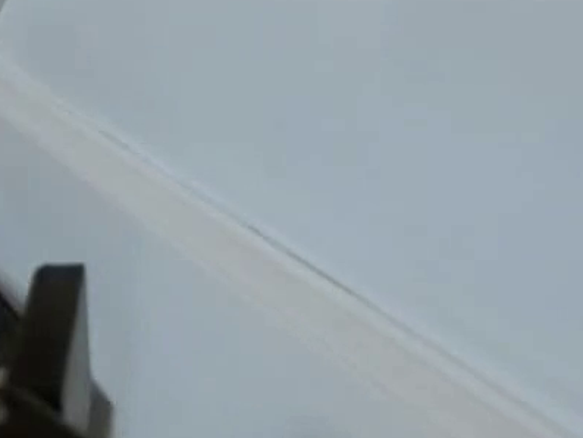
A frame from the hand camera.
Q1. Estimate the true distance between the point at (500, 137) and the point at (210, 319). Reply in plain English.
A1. My estimate is 8.9cm.

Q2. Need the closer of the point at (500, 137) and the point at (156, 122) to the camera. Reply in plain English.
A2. Going with the point at (500, 137).

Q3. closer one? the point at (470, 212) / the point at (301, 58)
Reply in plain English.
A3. The point at (470, 212), by the look of it.

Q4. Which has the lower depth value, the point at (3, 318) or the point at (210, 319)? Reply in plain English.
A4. The point at (210, 319) is closer.

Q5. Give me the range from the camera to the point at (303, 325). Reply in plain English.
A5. Close to 26.2cm.

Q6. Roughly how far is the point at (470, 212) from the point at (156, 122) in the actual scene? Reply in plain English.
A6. Best guess: 12.1cm.

